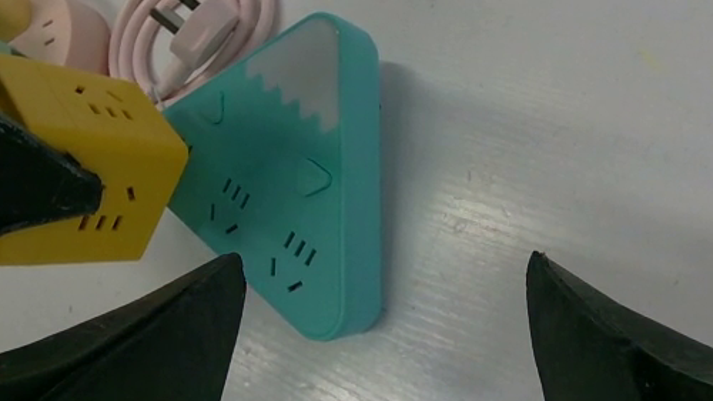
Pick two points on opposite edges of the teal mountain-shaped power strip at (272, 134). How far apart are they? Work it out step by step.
Physical size ≈ 11.3 cm
Edge pixels: (271, 41), (275, 308)
Size in pixels = √((275 − 271)² + (308 − 41)²) = 267 px
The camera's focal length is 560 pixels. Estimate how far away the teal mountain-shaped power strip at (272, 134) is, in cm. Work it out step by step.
Depth = focal length × physical size / size in pixels = 560 × 11.3 / 267 = 23.7 cm
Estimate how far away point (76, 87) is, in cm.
21.3
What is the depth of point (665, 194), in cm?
21.9
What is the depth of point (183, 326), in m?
0.110
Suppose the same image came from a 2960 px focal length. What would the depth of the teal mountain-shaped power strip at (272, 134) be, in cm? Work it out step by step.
Depth = focal length × physical size / size in pixels = 2960 × 11.3 / 267 = 125.3 cm
